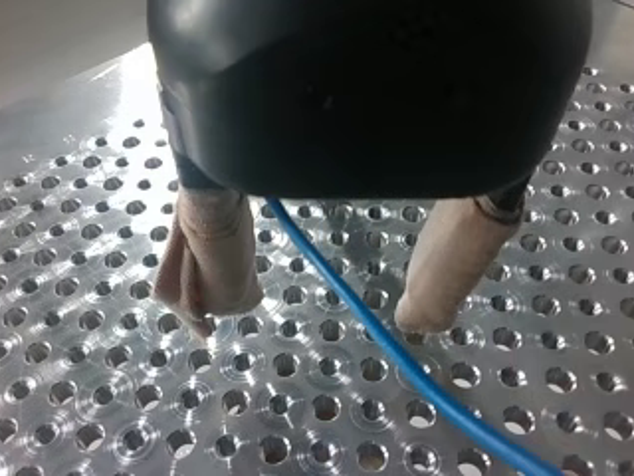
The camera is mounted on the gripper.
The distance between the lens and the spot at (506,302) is 207 mm.
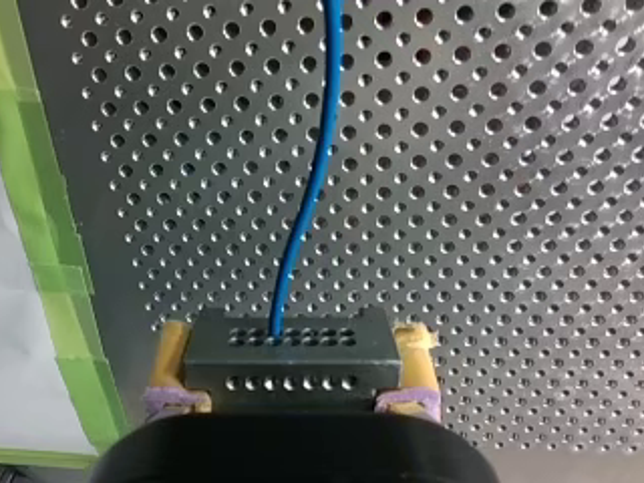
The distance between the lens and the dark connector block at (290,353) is 110 mm.
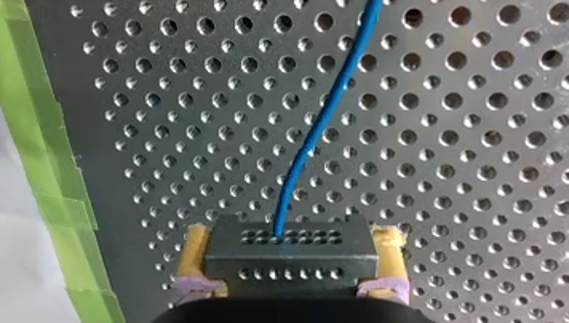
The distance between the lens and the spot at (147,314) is 380 mm.
